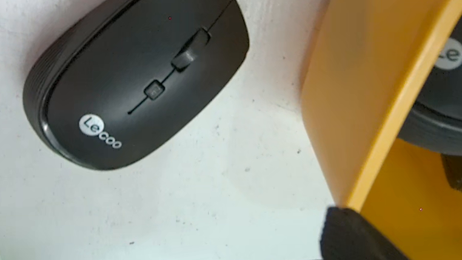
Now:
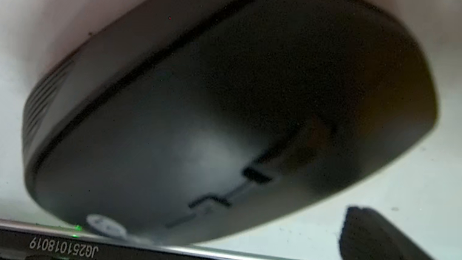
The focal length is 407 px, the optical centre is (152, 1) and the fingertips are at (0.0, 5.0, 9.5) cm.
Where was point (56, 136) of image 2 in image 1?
[74, 58]
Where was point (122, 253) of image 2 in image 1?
out of view
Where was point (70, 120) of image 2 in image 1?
[84, 44]
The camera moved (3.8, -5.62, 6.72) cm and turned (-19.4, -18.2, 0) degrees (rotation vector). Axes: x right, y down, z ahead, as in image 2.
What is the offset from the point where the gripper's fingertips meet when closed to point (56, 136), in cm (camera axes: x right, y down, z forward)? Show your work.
In image 1: (74, 58)
Lens distortion: small
Corrected for the turn = (74, 58) rotated by (19.4, 18.2, 0) degrees = (206, -82)
Shift in y = -82 - 136 = -218 px
Pixels from centre = -82 - 1 = -83 px
Depth = (focal length * move down - pixels from centre * move ahead) / shift = (407 * (-5.62) - (-83) * 6.72) / (-218) = (-2287.34 - (-557.76)) / (-218) = -1729.58 / (-218) = 7.9 cm
Right of the camera = (x - centre x) * depth / focal length = (56 - 152) * 7.9 / 407 = -1.9 cm
Down from the camera = (y - centre y) * depth / focal length = (136 - 1) * 7.9 / 407 = 2.6 cm
Offset = (right, down, depth) - fingertips = (-1.9, 2.6, 7.9) - (0.0, 5.0, 9.5) = (-1.9, -2.4, -1.6) cm
Would the fingertips close on that exact spot? no
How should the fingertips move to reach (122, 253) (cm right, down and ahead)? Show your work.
In image 1: out of view, so can't triangulate
Depth by eye ≈ 23.2 cm
Right of the camera ≈ -1.7 cm
Down from the camera ≈ 13.4 cm
Offset = (right, down, depth) - fingertips = (-1.7, 13.4, 23.2) - (0.0, 5.0, 9.5) = (-1.7, 8.4, 13.7) cm
Would the fingertips close on that exact spot? no
